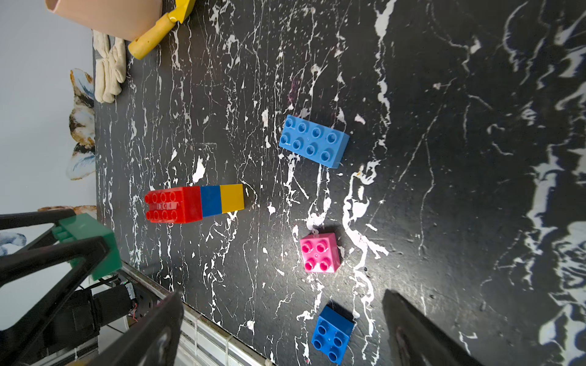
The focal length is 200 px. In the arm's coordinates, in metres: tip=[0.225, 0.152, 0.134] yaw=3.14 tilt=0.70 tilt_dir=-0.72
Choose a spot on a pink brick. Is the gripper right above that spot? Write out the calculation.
Pink brick: at (320, 254)
Spot straight below the gripper: (354, 238)
Error right in the picture ≈ -0.028 m
Error up in the picture ≈ -0.014 m
Picture right, in the arm's axes = (cos(yaw), sin(yaw)) = (cos(3.14), sin(3.14)) = (-1.000, 0.002)
Picture up, in the arm's axes = (-sin(yaw), cos(yaw)) = (-0.002, -1.000)
Move = error right * picture right + error up * picture up = -0.028 * (-1.000, 0.002) + (-0.014) * (-0.002, -1.000) = (0.028, 0.014) m
New position = tip + move = (0.225, 0.152) + (0.028, 0.014) = (0.253, 0.166) m
Length of the move = sqrt(0.028^2 + 0.014^2) = 0.031 m
Lined up (within 0.02 m)? 0.031 >= 0.02, so no
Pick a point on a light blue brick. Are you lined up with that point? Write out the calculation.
Light blue brick: at (312, 140)
Spot straight below the gripper: (354, 238)
Error right in the picture ≈ -0.036 m
Error up in the picture ≈ 0.089 m
Picture right, in the arm's axes = (cos(yaw), sin(yaw)) = (cos(3.14), sin(3.14)) = (-1.000, 0.002)
Picture up, in the arm's axes = (-sin(yaw), cos(yaw)) = (-0.002, -1.000)
Move = error right * picture right + error up * picture up = -0.036 * (-1.000, 0.002) + 0.089 * (-0.002, -1.000) = (0.036, -0.089) m
New position = tip + move = (0.225, 0.152) + (0.036, -0.089) = (0.261, 0.063) m
Length of the move = sqrt(0.036^2 + (-0.089)^2) = 0.096 m
Lined up (within 0.02 m)? 0.096 >= 0.02, so no
